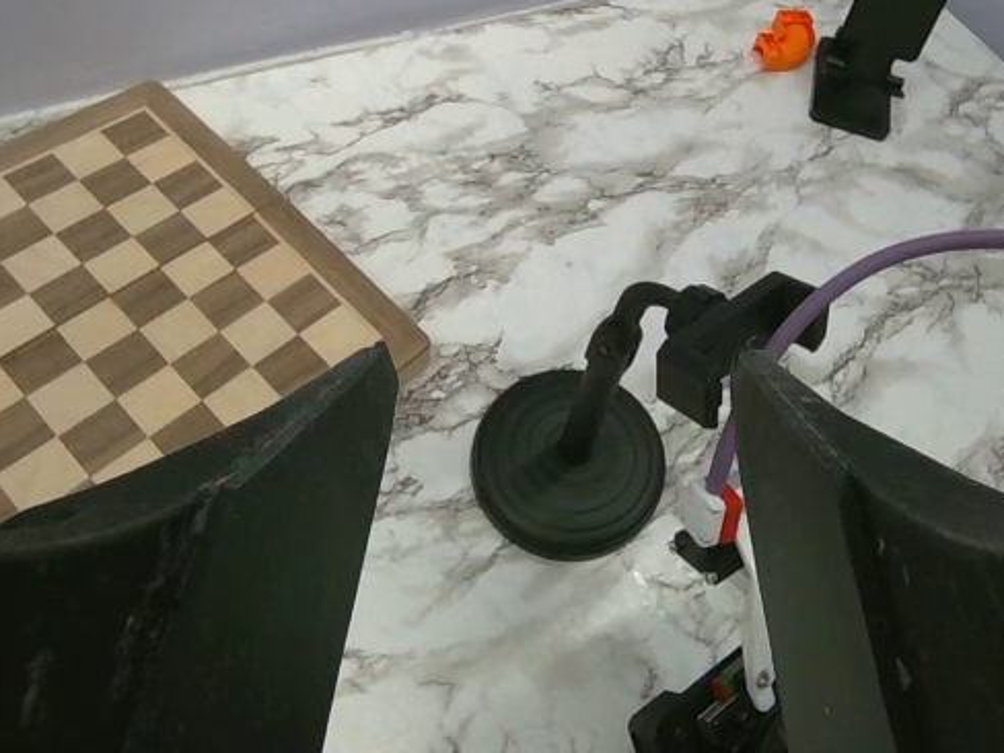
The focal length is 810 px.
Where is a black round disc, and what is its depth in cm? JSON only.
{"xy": [564, 511], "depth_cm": 43.7}
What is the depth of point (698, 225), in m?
0.59
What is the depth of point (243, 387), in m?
0.44
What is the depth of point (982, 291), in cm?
60.6
